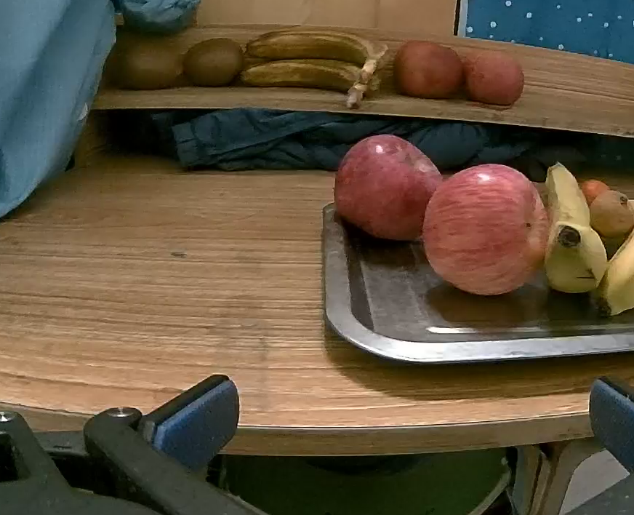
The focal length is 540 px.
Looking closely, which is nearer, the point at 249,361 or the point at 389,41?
the point at 249,361

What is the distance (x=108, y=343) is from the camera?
8.22 inches

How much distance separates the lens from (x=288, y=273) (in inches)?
11.12

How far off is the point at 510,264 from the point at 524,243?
11 mm

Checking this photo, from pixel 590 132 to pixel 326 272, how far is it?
1.275 feet

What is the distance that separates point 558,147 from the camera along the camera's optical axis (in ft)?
1.687

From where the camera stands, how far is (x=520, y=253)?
9.02 inches

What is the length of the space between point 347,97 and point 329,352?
13.05 inches

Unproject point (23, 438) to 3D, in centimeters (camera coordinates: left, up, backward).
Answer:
(5.4, -3.2, -8.4)

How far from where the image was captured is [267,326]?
230 mm

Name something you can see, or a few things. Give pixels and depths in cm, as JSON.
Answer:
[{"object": "wooden table", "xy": [81, 270], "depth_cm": 27.4}]

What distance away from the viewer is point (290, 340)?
0.220 meters

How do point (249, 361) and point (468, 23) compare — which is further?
point (468, 23)

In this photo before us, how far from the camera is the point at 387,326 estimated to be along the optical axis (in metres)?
0.233

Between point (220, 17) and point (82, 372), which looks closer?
point (82, 372)

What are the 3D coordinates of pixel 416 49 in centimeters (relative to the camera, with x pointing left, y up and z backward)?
(-9.4, 20.8, -51.1)

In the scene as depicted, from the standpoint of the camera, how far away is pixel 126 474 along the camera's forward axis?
0.079 metres

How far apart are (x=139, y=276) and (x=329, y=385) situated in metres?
0.131
